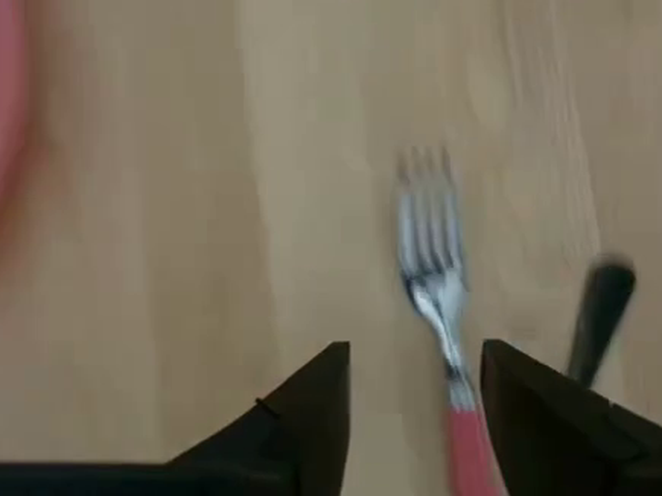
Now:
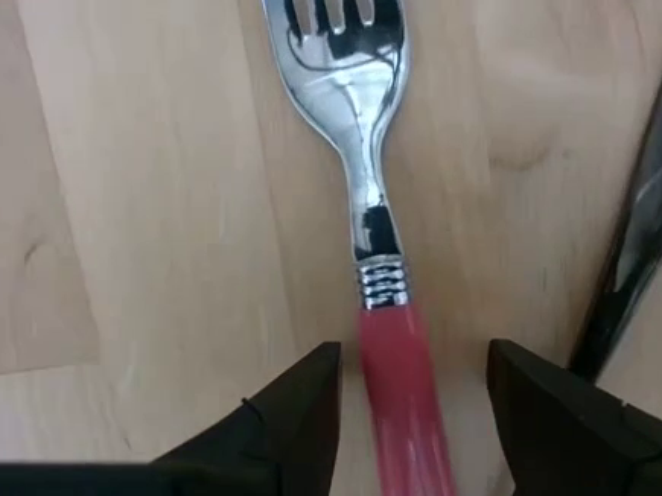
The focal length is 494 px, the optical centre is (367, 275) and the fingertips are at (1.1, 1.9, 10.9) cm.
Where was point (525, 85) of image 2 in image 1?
[523, 302]
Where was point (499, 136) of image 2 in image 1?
[513, 326]
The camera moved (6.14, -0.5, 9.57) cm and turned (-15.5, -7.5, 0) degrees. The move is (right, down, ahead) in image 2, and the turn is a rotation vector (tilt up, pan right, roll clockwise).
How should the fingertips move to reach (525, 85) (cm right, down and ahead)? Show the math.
Match in image 1: (523, 302)
Lens distortion: small
With the camera's turn undone = (523, 302) rotated by (15.5, 7.5, 0) degrees = (603, 164)
Shift in y = 164 - 85 = 79 px
Pixels from centre = 164 - 275 = -111 px
Depth = (focal length * move down - pixels from centre * move ahead) / shift = (494 * (-0.5) - (-111) * 9.57) / 79 = (-247 - (-1062.27)) / 79 = 815.27 / 79 = 10.3 cm
Right of the camera = (x - centre x) * depth / focal length = (525 - 367) * 10.3 / 494 = 3.3 cm
Down from the camera = (y - centre y) * depth / focal length = (85 - 275) * 10.3 / 494 = -4.0 cm
Offset = (right, down, depth) - fingertips = (3.3, -4.0, 10.3) - (1.1, 1.9, 10.9) = (2.2, -5.9, -0.6) cm
Would the fingertips close on that exact spot? no
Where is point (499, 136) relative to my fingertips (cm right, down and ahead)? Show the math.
Match in image 1: (513, 326)
Lens distortion: small
With the camera's turn undone = (513, 326) rotated by (15.5, 7.5, 0) degrees = (589, 190)
Shift in x = 589 - 499 = 90 px
Pixels from centre = 589 - 367 = 222 px
Depth = (focal length * move right - pixels from centre * move ahead) / shift = (494 * 6.14 - 222 * 9.57) / 90 = (3033.16 - 2124.54) / 90 = 908.62 / 90 = 10.1 cm
Right of the camera = (x - centre x) * depth / focal length = (499 - 367) * 10.1 / 494 = 2.7 cm
Down from the camera = (y - centre y) * depth / focal length = (136 - 275) * 10.1 / 494 = -2.8 cm
Offset = (right, down, depth) - fingertips = (2.7, -2.8, 10.1) - (1.1, 1.9, 10.9) = (1.6, -4.7, -0.8) cm
Would the fingertips close on that exact spot? no
